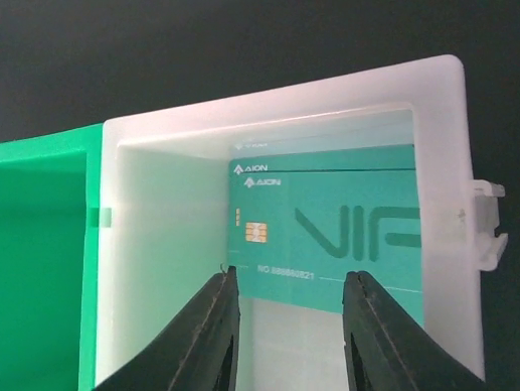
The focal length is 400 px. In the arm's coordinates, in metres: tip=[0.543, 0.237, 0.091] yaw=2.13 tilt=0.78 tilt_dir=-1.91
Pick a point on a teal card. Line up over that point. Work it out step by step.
Teal card: pixel (316, 218)
Spot straight below the gripper: (373, 263)
Error right in the picture ≈ -0.023 m
Error up in the picture ≈ 0.016 m
Picture right, in the arm's axes = (cos(yaw), sin(yaw)) = (cos(2.13), sin(2.13)) = (-0.531, 0.848)
Picture up, in the arm's axes = (-sin(yaw), cos(yaw)) = (-0.848, -0.531)
Move = error right · picture right + error up · picture up = -0.023 · (-0.531, 0.848) + 0.016 · (-0.848, -0.531) = (-0.001, -0.028) m
New position = tip + move = (0.543, 0.237) + (-0.001, -0.028) = (0.542, 0.209) m
Distance to move = √((-0.001)² + (-0.028)²) = 0.028 m
Already lined up (within 0.02 m)? 0.028 ≥ 0.02, so no
